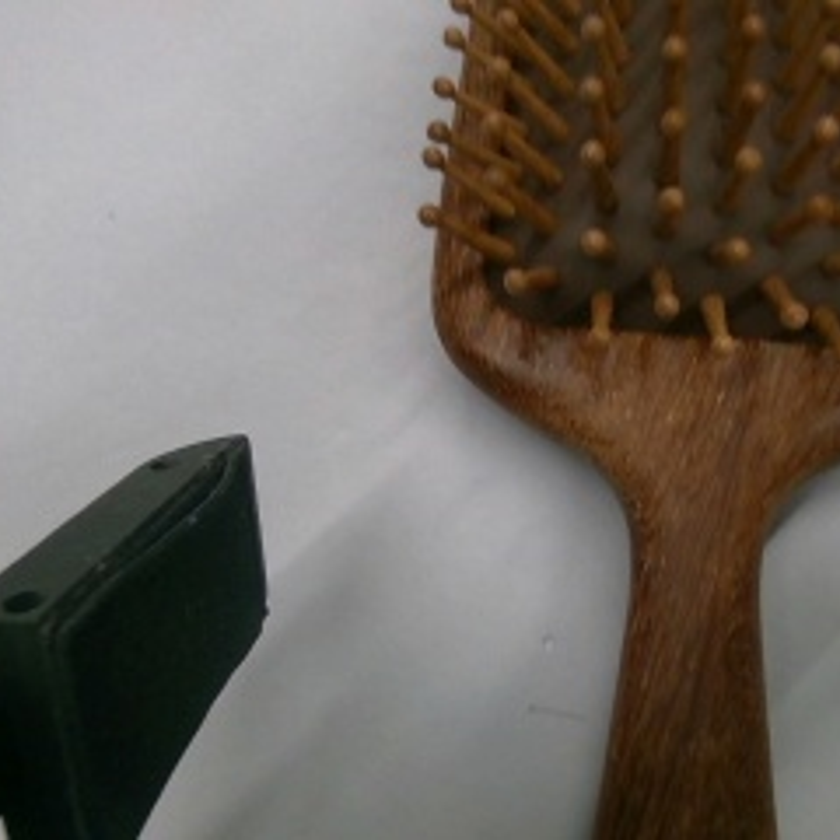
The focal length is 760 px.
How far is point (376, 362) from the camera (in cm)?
12.6
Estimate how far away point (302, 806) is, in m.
0.104
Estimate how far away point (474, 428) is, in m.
0.122
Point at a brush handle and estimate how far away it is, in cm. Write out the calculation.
Position in the image: (687, 778)
Opposite edges: (621, 666), (761, 666)
Size in pixels = 761 - 621 = 140 px
Real size ~ 1.8 cm
Distance = focal length * real size / size in pixels = 760 * 1.8 / 140 = 9.8 cm
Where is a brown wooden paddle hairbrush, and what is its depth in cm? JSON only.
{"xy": [712, 225], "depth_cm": 10.4}
